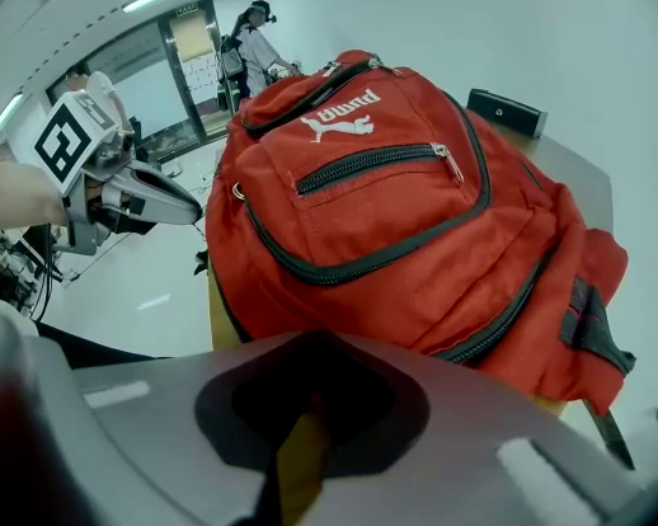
Could you estimate how far the surface at (441, 351) is from the camera?
Answer:
The camera is 9.1 centimetres from the surface at (441, 351).
Looking at this photo, what's the depth of the surface at (414, 257)?
Answer:
11.8 centimetres, roughly.
What's the distance to the surface at (463, 193) from the camera position?
Answer:
Approximately 14.1 centimetres.
is the surface at (240, 174) more distant from the lens than the surface at (344, 174)
Answer:
Yes.
What's the distance from my viewpoint to the surface at (198, 148)?
Answer:
It's 268.3 centimetres away.
Distance, the surface at (198, 148) to the surface at (441, 351)?
Answer:
Around 412.9 centimetres, point to point.
i need the depth for the surface at (161, 231)
Answer:
Its depth is about 171.2 centimetres.
What is the true 3D distance from the surface at (414, 257) to the surface at (344, 174)?
Answer:
7.3 centimetres
